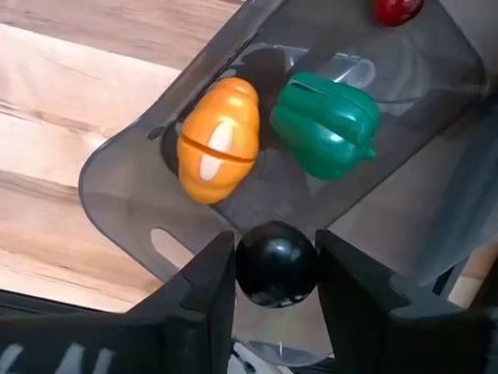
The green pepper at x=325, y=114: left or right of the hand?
Right
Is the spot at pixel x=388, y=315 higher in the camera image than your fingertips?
No
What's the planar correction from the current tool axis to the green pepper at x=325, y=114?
0.026 metres right; 0.032 metres up
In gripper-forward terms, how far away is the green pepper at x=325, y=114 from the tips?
0.067 metres
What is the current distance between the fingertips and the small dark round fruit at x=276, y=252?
0.019 metres
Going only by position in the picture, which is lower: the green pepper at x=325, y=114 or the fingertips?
The fingertips
